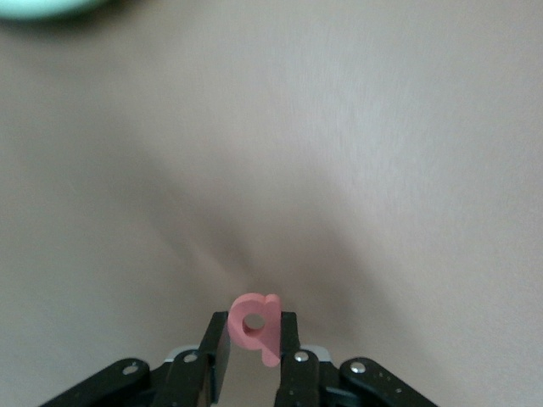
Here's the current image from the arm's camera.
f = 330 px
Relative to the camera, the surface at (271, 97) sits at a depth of 191 mm.
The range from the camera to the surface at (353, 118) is 186 mm.
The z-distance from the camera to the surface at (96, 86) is 203 mm.
